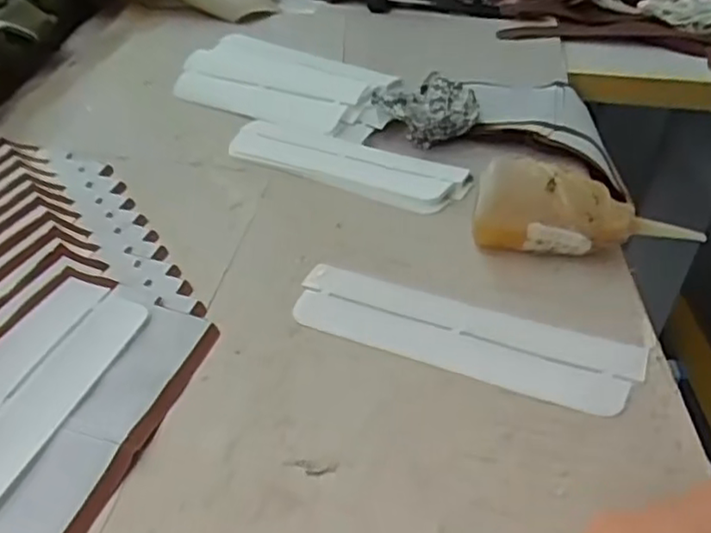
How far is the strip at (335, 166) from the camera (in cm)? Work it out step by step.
Endpoints: (233, 139), (464, 195)
Physical span ≈ 21.7 cm
Apparent span = sqrt((464 - 233)^2 + (195 - 139)^2) = 238 px
Focal length ≈ 660 px
Distance from the camera = focal length * physical span / apparent span = 660 * 21.7 / 238 = 60.2 cm
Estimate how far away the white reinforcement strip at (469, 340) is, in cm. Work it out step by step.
Endpoints: (299, 297), (633, 384)
Physical span ≈ 22.7 cm
Apparent span = sqrt((633 - 299)^2 + (384 - 297)^2) = 345 px
Distance from the camera = focal length * physical span / apparent span = 660 * 22.7 / 345 = 43.4 cm
